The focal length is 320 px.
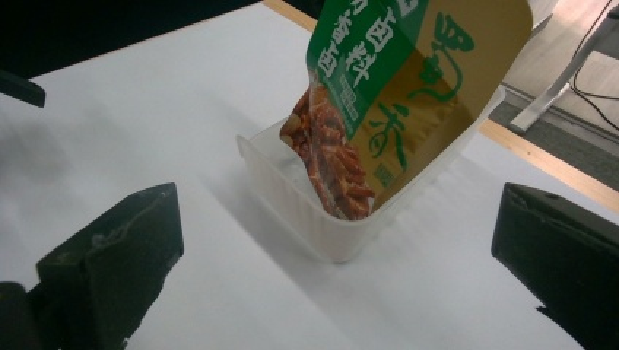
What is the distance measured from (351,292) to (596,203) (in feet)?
0.94

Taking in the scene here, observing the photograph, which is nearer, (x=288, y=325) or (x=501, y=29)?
(x=501, y=29)

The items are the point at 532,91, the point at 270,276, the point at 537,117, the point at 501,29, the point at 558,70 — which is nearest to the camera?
the point at 501,29

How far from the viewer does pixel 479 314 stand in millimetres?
261

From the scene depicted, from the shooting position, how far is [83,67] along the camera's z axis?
17.39 inches

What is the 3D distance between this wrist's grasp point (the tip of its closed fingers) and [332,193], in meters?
0.16

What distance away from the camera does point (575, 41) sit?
1880mm

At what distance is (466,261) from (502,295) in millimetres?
38

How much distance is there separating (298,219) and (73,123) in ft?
1.02

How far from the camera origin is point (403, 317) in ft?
0.84

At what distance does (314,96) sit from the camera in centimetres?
27.8

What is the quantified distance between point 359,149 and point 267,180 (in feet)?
0.26

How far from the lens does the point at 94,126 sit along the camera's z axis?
375mm

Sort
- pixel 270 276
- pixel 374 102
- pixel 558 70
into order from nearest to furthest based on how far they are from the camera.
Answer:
1. pixel 374 102
2. pixel 270 276
3. pixel 558 70

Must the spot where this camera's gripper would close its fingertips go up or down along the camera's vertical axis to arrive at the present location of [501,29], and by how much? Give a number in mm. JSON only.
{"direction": "up", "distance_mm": 62}

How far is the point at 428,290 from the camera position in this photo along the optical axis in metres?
0.27

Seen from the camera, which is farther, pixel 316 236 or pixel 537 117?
pixel 537 117

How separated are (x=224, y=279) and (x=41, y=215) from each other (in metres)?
0.19

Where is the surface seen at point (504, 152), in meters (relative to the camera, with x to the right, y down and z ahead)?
(0.233, -0.027, 0.376)

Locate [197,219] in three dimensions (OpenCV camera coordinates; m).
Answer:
(-0.107, 0.043, 0.305)

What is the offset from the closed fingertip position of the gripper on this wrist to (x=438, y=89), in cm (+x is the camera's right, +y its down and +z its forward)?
(5.8, -5.0, 5.1)

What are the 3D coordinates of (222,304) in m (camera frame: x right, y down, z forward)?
(-0.070, 0.106, 0.258)

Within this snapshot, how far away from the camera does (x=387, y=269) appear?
0.28m

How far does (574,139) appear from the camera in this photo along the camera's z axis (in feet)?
4.46

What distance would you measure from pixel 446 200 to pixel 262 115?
0.770 feet

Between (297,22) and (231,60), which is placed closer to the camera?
(231,60)

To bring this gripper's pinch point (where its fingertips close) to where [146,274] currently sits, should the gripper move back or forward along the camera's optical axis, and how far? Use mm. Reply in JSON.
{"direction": "back", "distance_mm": 41}
